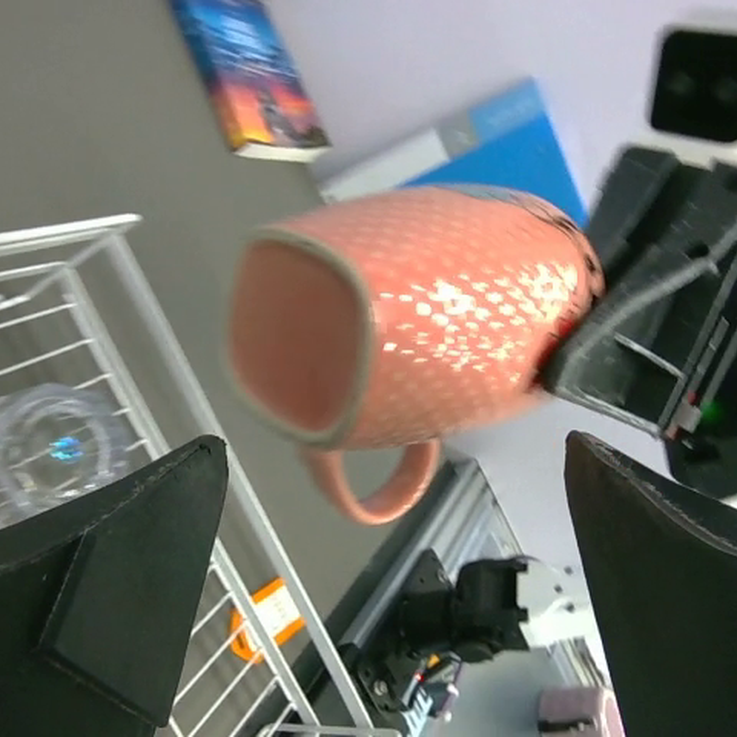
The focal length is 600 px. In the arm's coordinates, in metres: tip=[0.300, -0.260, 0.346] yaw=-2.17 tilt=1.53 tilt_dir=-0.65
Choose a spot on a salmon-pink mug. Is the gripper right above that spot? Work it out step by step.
Salmon-pink mug: at (399, 315)
Going straight down, the gripper lands at: (392, 446)
Error right in the picture ≈ -0.024 m
Error up in the picture ≈ 0.015 m
Picture right, in the arm's axes = (cos(yaw), sin(yaw)) = (cos(-2.17), sin(-2.17)) = (-0.564, -0.826)
Picture up, in the arm's axes = (-sin(yaw), cos(yaw)) = (0.826, -0.564)
Move = error right · picture right + error up · picture up = -0.024 · (-0.564, -0.826) + 0.015 · (0.826, -0.564) = (0.026, 0.011) m
New position = tip + move = (0.300, -0.260) + (0.026, 0.011) = (0.326, -0.249) m
Distance to move = √(0.026² + 0.011²) = 0.028 m
Lined up (within 0.02 m)? 0.028 ≥ 0.02, so no
